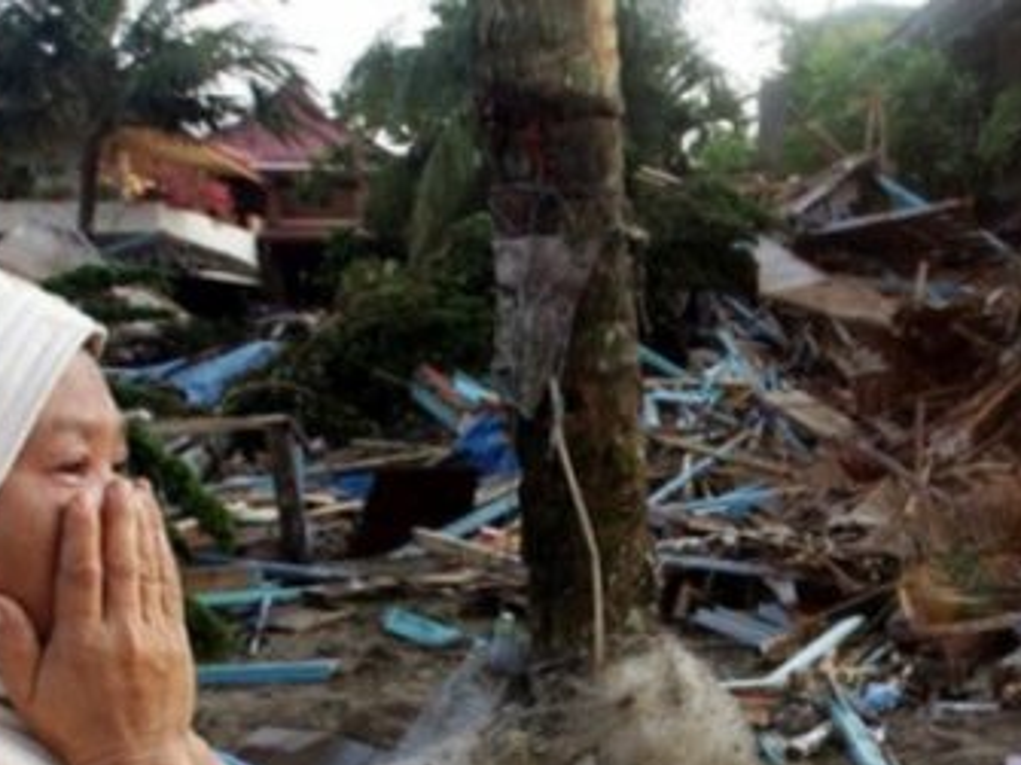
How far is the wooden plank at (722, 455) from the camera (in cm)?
362.1
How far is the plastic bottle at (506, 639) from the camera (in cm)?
388.7
